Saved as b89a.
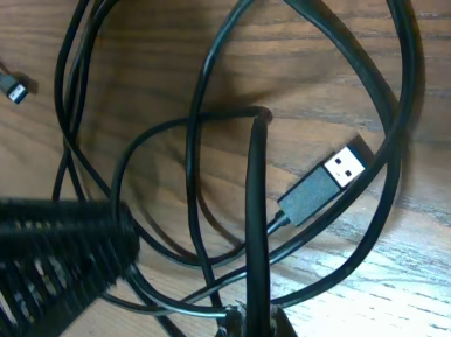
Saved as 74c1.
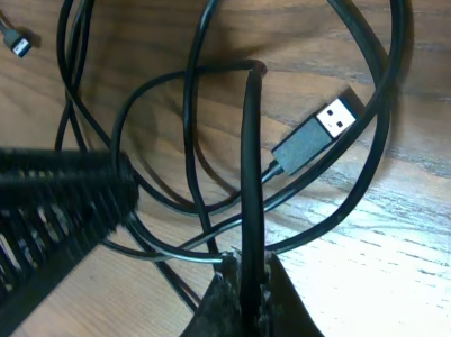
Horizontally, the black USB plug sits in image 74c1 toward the right.
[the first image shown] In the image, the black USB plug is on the right.
